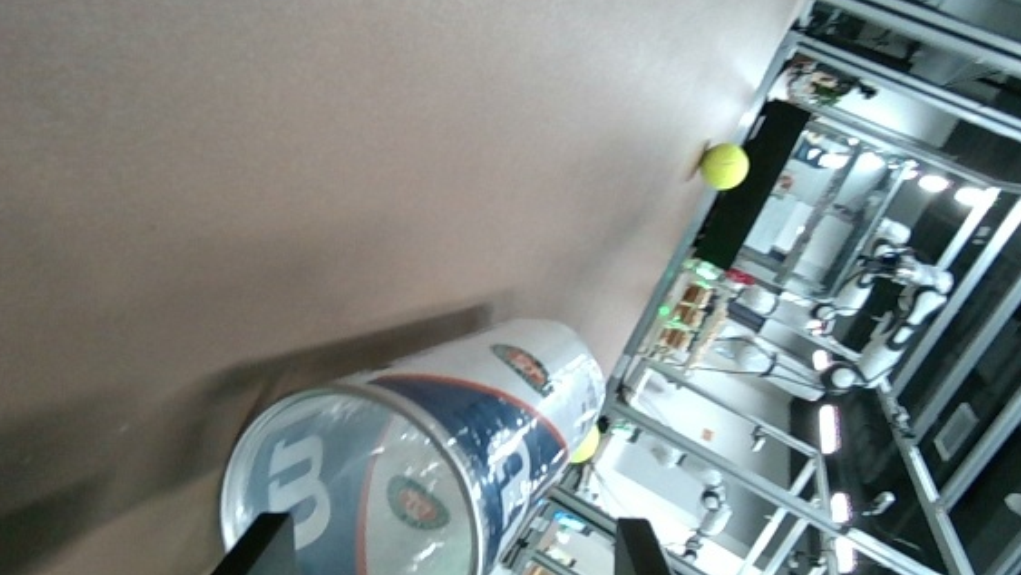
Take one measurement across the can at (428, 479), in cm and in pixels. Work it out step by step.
Real size ≈ 7.2 cm
Edge pixels: (302, 392), (512, 538)
Size in pixels = √((512 − 302)² + (538 − 392)²) = 256 px
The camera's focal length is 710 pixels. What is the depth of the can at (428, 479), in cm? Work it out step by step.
Distance = focal length × real size ÷ size in pixels = 710 × 7.2 ÷ 256 = 20.0 cm
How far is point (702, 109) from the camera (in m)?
0.776
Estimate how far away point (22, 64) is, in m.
0.089
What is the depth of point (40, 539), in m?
0.136
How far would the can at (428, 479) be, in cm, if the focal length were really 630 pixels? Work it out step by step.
Distance = focal length × real size ÷ size in pixels = 630 × 7.2 ÷ 256 = 17.7 cm
